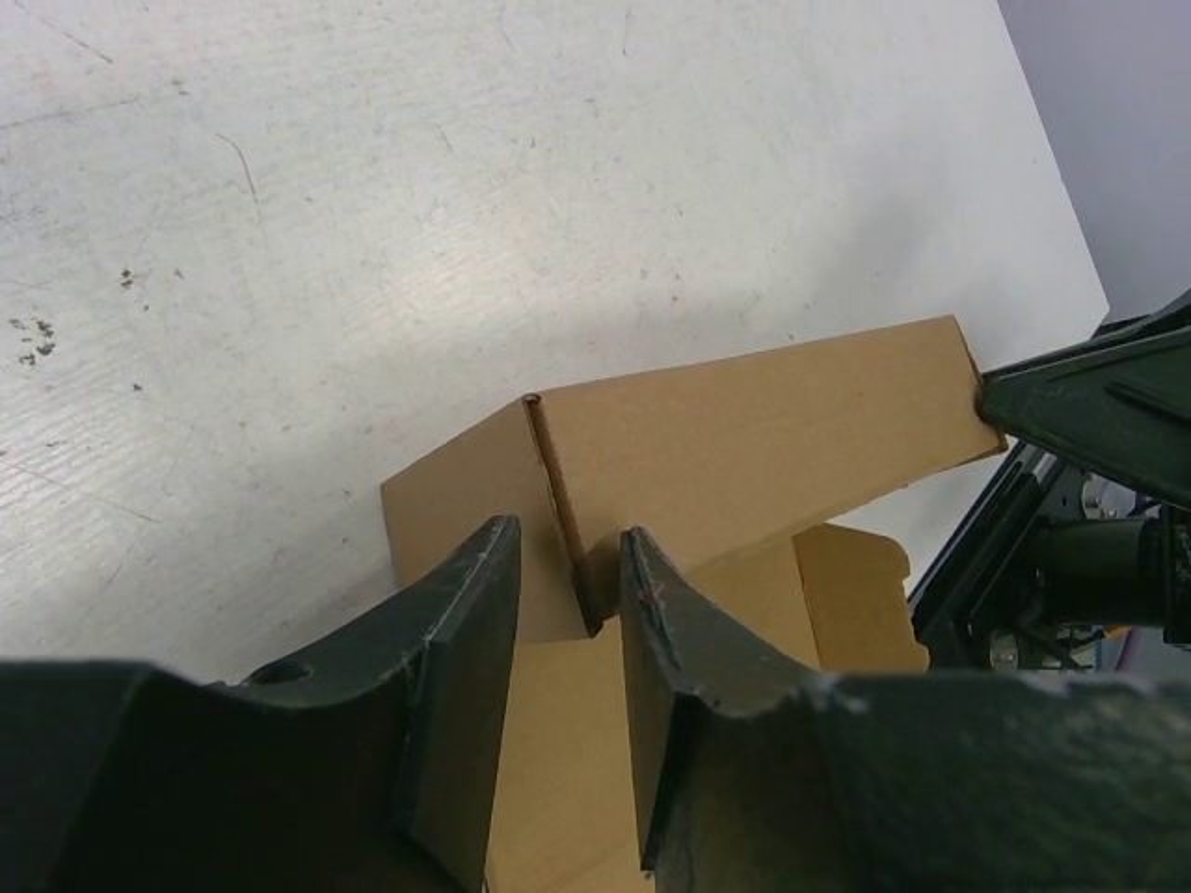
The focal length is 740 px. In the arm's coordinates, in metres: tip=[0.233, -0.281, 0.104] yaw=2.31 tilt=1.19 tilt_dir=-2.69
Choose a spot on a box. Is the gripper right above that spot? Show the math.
Box: at (730, 456)
Spot straight below the gripper: (567, 538)
Gap right in the image ~ 0.042 m
Gap up in the image ~ 0.022 m
Image right, in the arm's axes = (cos(yaw), sin(yaw)) = (cos(2.31), sin(2.31)) = (-0.674, 0.739)
Image up, in the arm's axes = (-sin(yaw), cos(yaw)) = (-0.739, -0.674)
Move = gap right * image right + gap up * image up = 0.042 * (-0.674, 0.739) + 0.022 * (-0.739, -0.674) = (-0.045, 0.016) m
New position = tip + move = (0.233, -0.281) + (-0.045, 0.016) = (0.188, -0.265) m
Length of the move = sqrt((-0.045)**2 + 0.016**2) = 0.048 m
Lined up (within 0.02 m)? 0.048 >= 0.02, so no
